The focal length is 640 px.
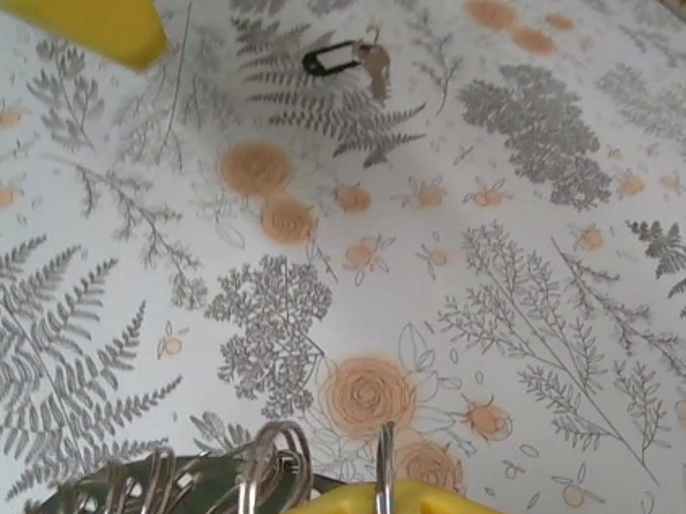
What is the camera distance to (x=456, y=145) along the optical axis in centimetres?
38.7

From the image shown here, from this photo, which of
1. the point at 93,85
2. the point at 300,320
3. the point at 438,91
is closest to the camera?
the point at 300,320

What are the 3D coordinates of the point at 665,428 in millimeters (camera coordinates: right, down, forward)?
(153, 81, 289)

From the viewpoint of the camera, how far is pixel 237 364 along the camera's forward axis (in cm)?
28.8

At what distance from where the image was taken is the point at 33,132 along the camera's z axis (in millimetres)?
357

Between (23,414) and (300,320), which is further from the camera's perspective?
(300,320)

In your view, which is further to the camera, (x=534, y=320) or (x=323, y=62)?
(x=323, y=62)

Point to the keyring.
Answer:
(150, 509)

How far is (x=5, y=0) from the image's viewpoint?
0.142 meters

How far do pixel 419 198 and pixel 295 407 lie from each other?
0.467 ft

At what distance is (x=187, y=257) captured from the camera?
1.045ft

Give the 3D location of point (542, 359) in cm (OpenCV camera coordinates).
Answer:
(9.8, 5.0, 30.5)

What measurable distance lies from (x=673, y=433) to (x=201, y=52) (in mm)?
349

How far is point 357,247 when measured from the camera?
33.4cm

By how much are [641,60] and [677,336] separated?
241 millimetres

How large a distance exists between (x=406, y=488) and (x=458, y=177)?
302 mm

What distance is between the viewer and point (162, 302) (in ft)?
0.991

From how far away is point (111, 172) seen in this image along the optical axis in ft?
1.133
